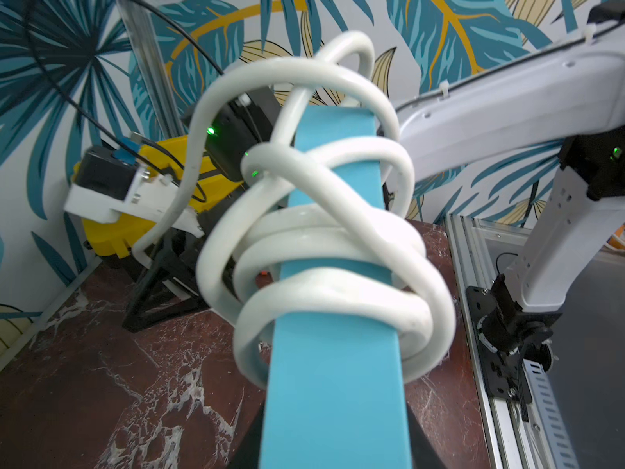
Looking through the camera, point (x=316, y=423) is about 56 mm away.
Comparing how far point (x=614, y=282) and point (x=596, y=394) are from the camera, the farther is point (x=614, y=282).
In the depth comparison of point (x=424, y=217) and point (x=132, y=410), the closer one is point (x=132, y=410).
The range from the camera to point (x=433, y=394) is 407 mm.
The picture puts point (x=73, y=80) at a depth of 471 mm.
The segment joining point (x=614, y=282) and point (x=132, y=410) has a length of 991 mm.
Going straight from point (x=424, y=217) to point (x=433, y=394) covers 432 mm.
